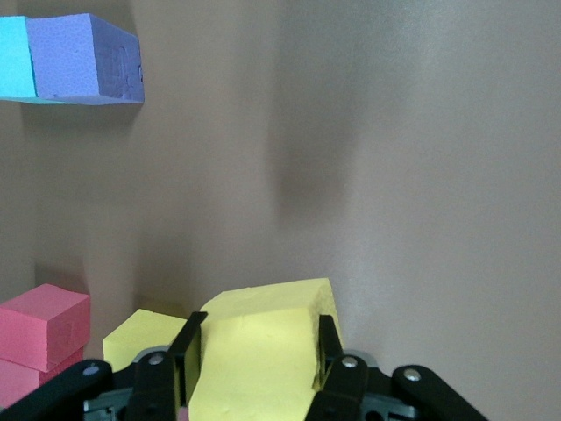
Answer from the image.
[INFO] the spot at x=266, y=26 distance from viewpoint: 28.9 cm
[INFO] the spot at x=37, y=201 depth: 37.1 cm
[INFO] the spot at x=280, y=200 z-depth: 31.9 cm
[INFO] depth to the spot at x=23, y=179: 36.9 cm
[INFO] the spot at x=507, y=70 depth estimate: 26.3 cm
[INFO] the spot at x=273, y=233 distance from lens: 32.7 cm
[INFO] distance the spot at x=273, y=233 to the spot at x=37, y=201: 26.7 cm
[INFO] depth of the spot at x=228, y=287: 34.8 cm
